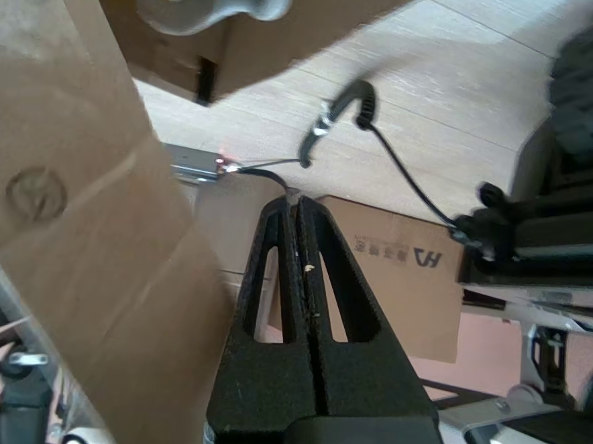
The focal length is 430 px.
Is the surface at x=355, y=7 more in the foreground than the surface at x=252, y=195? yes
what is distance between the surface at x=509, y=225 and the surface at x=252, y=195 ~0.80 meters
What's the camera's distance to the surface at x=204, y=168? ~1.05 meters
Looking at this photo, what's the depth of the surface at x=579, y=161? ~0.38 meters
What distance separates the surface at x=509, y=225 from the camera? ~0.40 meters
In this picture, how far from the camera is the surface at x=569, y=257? ~0.34 meters
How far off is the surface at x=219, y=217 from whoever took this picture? ~1.11 meters
